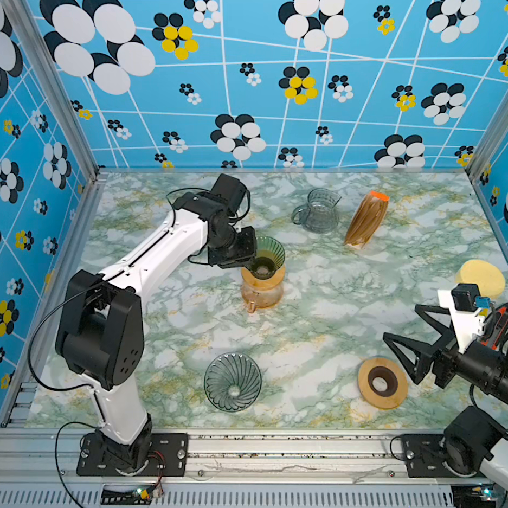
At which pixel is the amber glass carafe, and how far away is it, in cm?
(254, 298), 95.8 cm
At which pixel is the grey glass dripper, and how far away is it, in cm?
(232, 381), 82.1 cm
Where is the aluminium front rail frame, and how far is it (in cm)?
(231, 470), 73.9 cm
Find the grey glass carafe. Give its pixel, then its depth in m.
(320, 214), 1.035 m
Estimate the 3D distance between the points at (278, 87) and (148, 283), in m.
0.71
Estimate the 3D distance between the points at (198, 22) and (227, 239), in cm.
52.3
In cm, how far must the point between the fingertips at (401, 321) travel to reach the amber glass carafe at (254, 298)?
39.2
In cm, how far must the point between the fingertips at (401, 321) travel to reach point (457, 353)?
10.3
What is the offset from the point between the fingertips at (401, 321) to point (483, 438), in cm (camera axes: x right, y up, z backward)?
13.0, -18.8, 0.7
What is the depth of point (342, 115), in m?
1.12
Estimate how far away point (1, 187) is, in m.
0.85
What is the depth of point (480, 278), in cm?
95.8
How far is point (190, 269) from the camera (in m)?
1.02
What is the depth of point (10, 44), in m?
0.88
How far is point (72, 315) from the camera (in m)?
0.48
